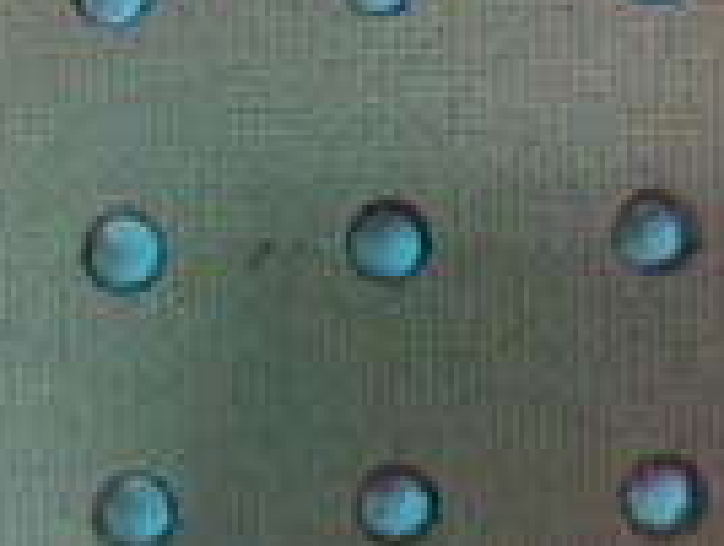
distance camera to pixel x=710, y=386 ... 157 millimetres.
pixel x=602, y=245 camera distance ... 157 millimetres.
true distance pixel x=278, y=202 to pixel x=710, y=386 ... 44 millimetres.
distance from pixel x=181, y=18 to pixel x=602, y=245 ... 44 millimetres.
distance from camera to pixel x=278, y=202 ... 155 millimetres.
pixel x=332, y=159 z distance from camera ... 155 millimetres.
